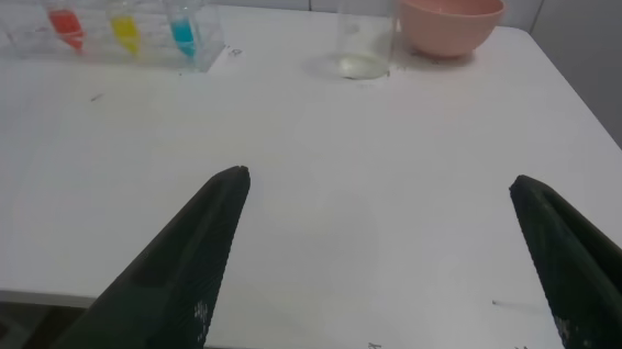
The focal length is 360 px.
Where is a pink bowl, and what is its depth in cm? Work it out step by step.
Position in the image: (447, 23)
Edges: (402, 27), (493, 27)
Apparent size = 493 - 402 = 91 px
Physical size ≈ 11.9 cm
Depth = focal length * physical size / apparent size = 360 * 11.9 / 91 = 47.1 cm
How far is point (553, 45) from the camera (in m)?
0.652
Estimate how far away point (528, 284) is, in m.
0.256
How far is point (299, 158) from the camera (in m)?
0.342
